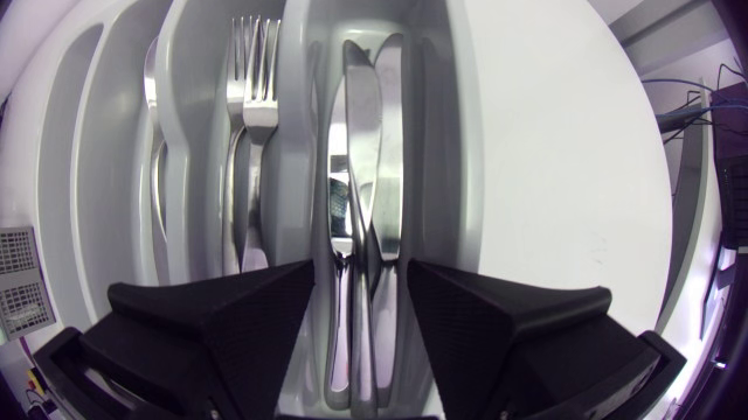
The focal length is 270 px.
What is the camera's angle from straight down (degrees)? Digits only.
3
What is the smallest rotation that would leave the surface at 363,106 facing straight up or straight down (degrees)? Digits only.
9
